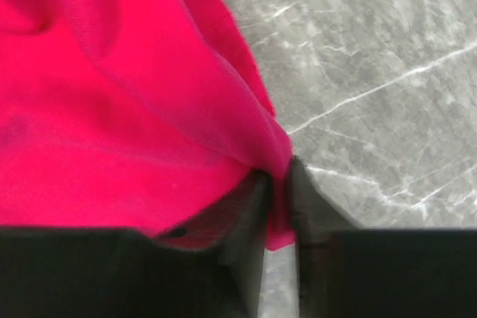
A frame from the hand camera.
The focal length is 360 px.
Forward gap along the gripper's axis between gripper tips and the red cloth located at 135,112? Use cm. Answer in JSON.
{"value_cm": 3.5}

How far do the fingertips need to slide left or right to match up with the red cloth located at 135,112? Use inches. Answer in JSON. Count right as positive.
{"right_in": -2.9}

